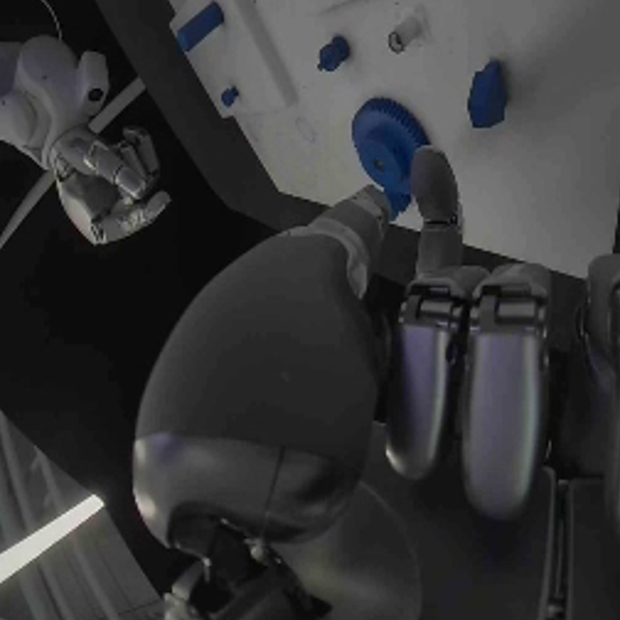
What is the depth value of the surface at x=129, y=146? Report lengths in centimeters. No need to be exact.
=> 33 cm.
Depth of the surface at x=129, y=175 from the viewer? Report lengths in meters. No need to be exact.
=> 0.31 m.
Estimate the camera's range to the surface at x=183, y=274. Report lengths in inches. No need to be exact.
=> 52 in.
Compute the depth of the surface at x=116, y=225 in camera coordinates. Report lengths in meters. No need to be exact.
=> 0.35 m.
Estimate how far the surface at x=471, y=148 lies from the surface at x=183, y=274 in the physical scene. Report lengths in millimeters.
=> 1303 mm.
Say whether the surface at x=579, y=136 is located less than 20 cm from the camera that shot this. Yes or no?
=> Yes.
